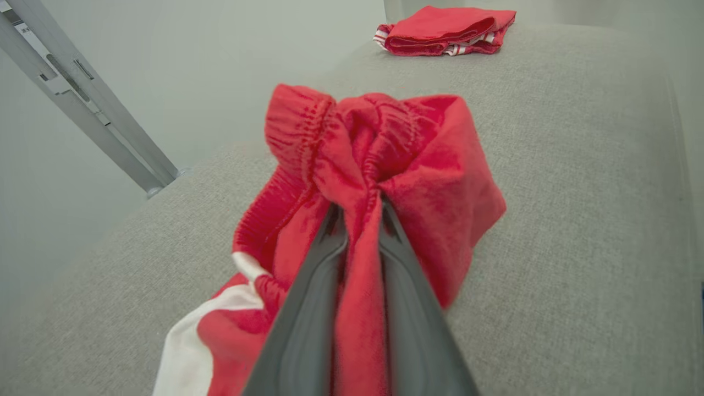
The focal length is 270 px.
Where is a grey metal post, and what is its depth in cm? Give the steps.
Pixel: (87, 93)
Endpoints: (62, 110), (101, 78)
Size in pixels = sqrt((101 - 62)^2 + (110 - 78)^2) = 50 px
True size: about 8.7 cm
Depth = focal length * true size / size in pixels = 270 * 8.7 / 50 = 47.0 cm
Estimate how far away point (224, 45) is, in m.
0.614
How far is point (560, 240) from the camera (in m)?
0.172
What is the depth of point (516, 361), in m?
0.133
